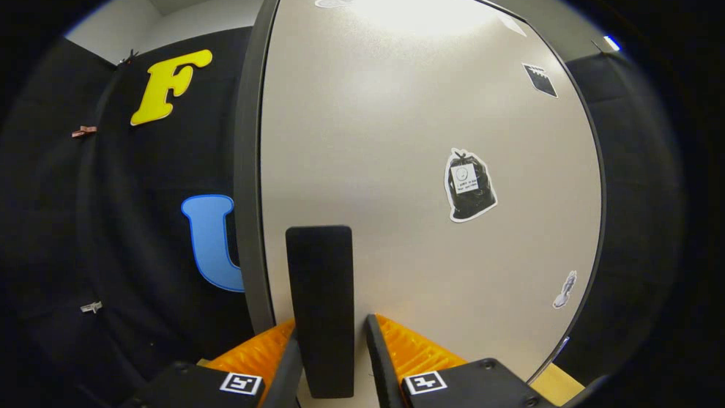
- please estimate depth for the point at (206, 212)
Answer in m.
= 0.484
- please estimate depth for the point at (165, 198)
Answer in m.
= 0.465
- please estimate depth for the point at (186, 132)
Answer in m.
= 0.477
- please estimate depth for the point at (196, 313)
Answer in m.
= 0.472
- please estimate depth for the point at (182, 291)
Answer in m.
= 0.464
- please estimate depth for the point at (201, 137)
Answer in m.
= 0.489
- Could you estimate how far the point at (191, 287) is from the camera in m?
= 0.473
